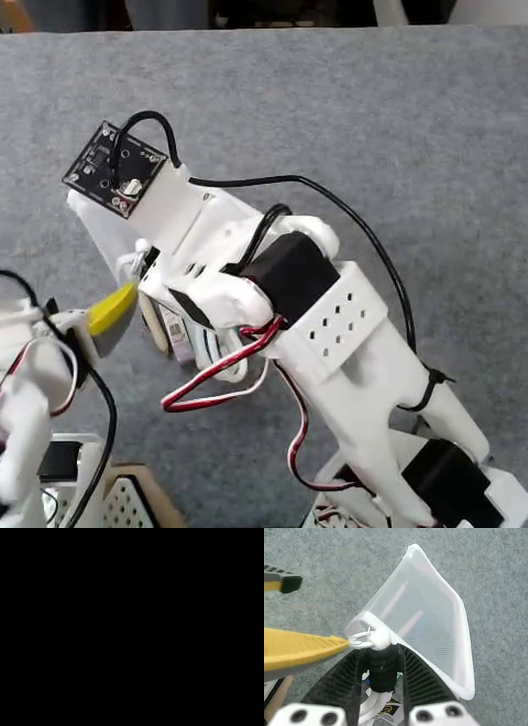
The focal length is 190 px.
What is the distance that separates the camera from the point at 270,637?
8.7 centimetres

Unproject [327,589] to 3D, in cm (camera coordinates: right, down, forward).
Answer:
(-9.7, -5.2, 27.4)

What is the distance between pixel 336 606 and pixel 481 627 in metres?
0.23

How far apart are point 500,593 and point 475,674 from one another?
0.14m

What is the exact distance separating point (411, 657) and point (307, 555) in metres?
0.24

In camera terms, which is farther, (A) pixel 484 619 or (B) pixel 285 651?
(A) pixel 484 619

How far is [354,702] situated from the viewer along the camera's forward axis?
87 mm

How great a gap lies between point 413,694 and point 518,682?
0.28m

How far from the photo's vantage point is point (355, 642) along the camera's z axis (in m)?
0.12

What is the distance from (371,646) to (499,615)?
265 mm

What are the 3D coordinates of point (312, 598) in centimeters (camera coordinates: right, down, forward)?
(-11.7, -3.8, 26.9)

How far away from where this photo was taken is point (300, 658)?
87mm

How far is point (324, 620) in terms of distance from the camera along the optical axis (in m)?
0.27

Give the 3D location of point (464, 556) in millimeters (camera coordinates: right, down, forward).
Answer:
(118, -114, 311)

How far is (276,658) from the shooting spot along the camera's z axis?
8.0cm

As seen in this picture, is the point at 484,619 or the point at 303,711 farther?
the point at 484,619

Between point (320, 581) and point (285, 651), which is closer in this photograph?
point (285, 651)

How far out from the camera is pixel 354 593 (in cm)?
27.9

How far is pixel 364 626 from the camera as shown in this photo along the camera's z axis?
12.8cm

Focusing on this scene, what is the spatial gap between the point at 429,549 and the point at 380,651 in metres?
0.24

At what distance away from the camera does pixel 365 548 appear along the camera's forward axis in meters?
0.29
